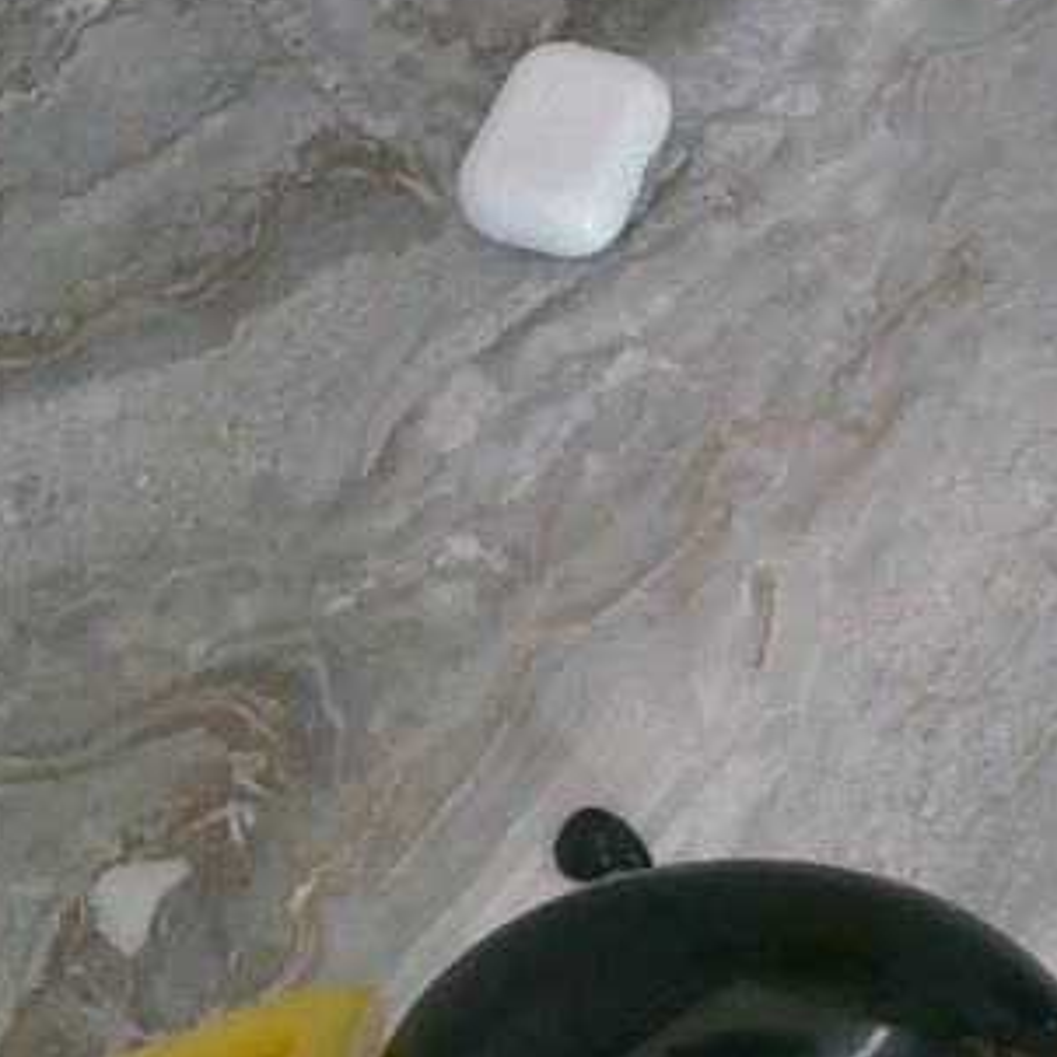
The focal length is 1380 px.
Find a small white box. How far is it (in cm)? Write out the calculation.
Pixel: (568, 141)
Edge pixels: (519, 248), (607, 53)
Size in the image = sqrt((607 - 519)^2 + (248 - 53)^2) = 214 px
True size: about 5.7 cm
Depth = focal length * true size / size in the image = 1380 * 5.7 / 214 = 36.8 cm
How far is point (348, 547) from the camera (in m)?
0.32
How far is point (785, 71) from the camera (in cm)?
37.4
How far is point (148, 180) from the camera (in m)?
0.37
